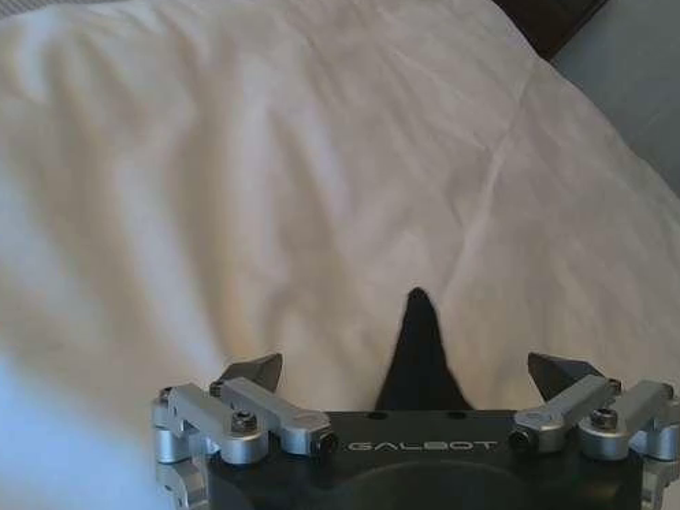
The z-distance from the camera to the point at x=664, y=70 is 284 cm.
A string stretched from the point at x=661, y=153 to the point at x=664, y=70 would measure 49 cm.
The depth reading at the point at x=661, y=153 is 305 cm.
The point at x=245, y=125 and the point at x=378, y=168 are 10 cm apart.
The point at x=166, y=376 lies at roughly 20 cm from the camera.
